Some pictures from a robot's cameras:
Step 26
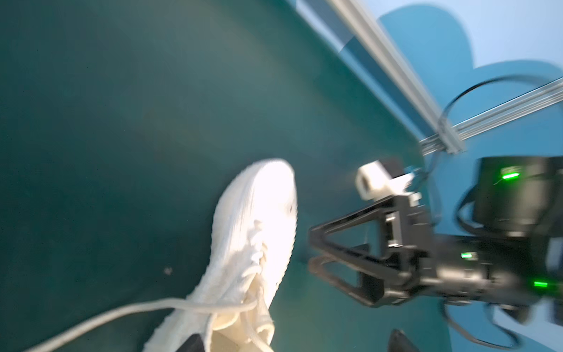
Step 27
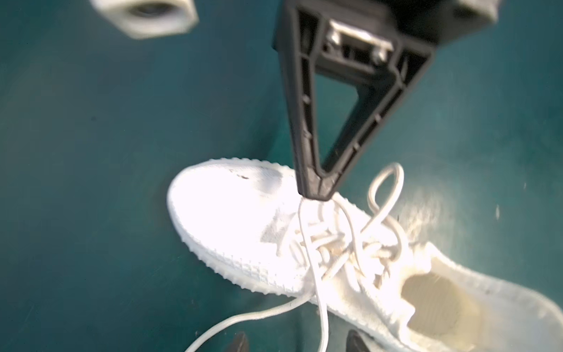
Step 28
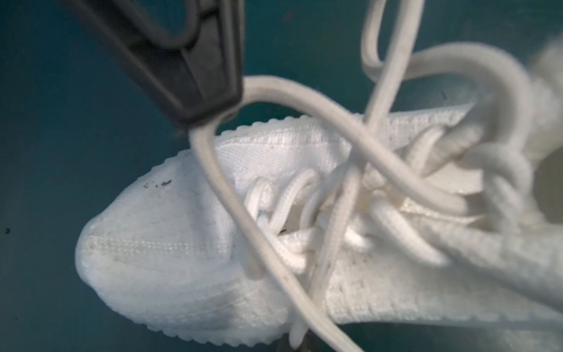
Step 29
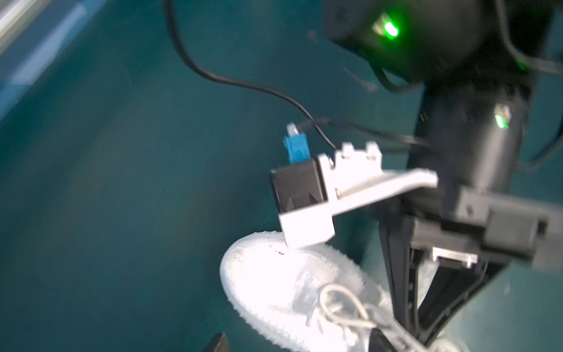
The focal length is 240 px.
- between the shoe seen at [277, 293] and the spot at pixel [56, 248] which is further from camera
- the spot at pixel [56, 248]
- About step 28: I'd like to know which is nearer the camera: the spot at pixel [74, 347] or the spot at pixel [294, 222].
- the spot at pixel [294, 222]
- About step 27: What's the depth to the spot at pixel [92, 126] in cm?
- 21.9 cm
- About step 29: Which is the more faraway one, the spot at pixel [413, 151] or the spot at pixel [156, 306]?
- the spot at pixel [156, 306]
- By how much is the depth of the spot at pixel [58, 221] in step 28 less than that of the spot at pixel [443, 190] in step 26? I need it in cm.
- 45.7 cm
